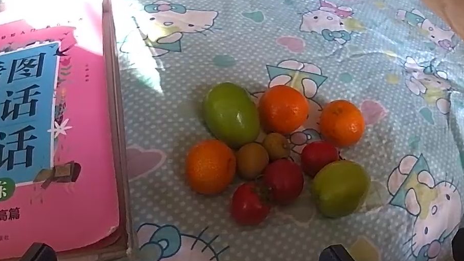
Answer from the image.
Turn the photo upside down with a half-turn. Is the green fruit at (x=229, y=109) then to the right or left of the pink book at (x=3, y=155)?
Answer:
left
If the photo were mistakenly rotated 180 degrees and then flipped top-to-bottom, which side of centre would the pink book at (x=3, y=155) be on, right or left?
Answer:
right
